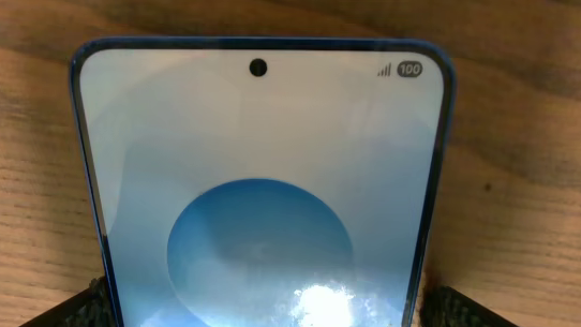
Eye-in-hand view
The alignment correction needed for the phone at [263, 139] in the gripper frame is 1 mm to the left and 49 mm up.
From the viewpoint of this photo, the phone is 70 mm away.
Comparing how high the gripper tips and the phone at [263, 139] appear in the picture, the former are lower.
